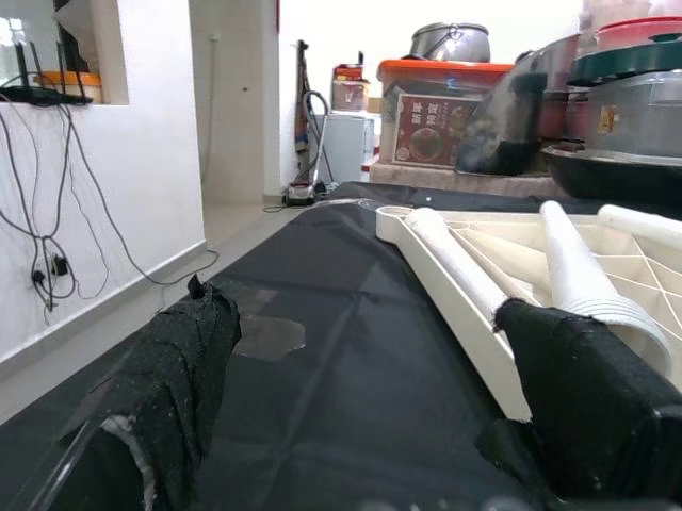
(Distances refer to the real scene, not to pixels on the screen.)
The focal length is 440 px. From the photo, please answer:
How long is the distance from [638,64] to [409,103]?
541 mm

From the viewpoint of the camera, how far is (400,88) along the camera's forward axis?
1198mm

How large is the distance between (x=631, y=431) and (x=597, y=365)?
0.011m

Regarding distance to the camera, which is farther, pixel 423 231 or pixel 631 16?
pixel 631 16

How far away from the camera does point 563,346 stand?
7.9 centimetres

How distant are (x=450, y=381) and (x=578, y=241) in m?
0.170

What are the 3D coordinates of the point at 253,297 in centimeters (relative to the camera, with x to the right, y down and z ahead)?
(-8.0, 3.7, 38.0)

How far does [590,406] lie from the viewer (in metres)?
0.072

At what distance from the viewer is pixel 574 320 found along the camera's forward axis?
0.081 m

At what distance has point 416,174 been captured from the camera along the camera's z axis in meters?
1.226

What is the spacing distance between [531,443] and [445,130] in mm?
1202

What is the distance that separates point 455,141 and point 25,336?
1.480 m

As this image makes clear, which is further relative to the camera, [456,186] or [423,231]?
[456,186]

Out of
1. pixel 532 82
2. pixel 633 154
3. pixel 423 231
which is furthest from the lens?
pixel 532 82

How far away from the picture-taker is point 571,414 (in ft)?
0.250

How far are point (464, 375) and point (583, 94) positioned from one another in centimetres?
103.8

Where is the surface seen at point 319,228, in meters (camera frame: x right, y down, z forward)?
(-0.034, -0.037, 0.592)

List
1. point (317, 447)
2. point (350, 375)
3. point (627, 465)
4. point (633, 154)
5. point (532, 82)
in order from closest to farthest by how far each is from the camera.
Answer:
point (627, 465), point (317, 447), point (350, 375), point (633, 154), point (532, 82)

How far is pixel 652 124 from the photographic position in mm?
774

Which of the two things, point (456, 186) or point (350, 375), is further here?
point (456, 186)

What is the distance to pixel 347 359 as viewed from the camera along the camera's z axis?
29.7 cm

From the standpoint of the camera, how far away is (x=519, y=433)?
90mm

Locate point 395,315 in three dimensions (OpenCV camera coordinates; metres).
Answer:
(0.043, 0.050, 0.363)
